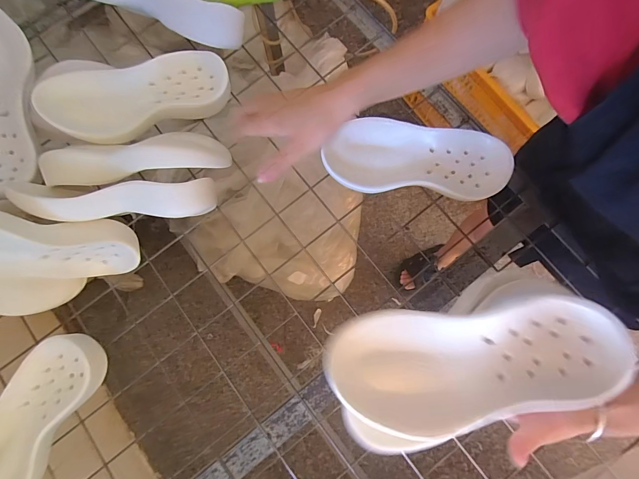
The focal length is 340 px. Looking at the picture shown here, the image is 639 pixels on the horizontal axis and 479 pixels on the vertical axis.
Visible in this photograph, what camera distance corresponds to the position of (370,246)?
1276 mm

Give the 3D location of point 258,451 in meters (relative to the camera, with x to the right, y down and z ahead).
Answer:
(-0.082, 0.286, 0.455)

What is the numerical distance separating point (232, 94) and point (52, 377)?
0.488 m

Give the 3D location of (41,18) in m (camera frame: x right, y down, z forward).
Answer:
(-0.479, -0.381, 0.580)

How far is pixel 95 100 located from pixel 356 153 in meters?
0.398

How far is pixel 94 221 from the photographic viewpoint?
0.457 meters

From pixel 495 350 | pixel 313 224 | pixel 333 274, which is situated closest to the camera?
pixel 495 350

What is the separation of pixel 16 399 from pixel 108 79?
0.465 metres

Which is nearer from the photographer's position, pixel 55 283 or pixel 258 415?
pixel 55 283

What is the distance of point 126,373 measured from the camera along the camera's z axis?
119.8 centimetres

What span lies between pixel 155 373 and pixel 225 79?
1108 millimetres

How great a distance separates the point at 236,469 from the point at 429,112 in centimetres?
58.8

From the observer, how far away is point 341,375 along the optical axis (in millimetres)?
319

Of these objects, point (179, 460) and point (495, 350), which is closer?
point (495, 350)

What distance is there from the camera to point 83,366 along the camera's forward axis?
45.5cm

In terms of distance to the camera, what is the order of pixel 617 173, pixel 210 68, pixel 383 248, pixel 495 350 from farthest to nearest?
pixel 383 248, pixel 210 68, pixel 495 350, pixel 617 173

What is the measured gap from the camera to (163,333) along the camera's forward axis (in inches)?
49.27

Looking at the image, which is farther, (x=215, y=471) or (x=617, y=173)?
(x=215, y=471)

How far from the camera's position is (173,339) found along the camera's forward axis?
49.35 inches

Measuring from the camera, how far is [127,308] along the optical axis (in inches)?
49.27

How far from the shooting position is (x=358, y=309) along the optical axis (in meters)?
1.234

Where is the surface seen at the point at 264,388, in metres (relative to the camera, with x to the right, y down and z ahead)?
(-0.196, 0.529, 1.194)

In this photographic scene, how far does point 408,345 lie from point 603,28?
28.5 centimetres
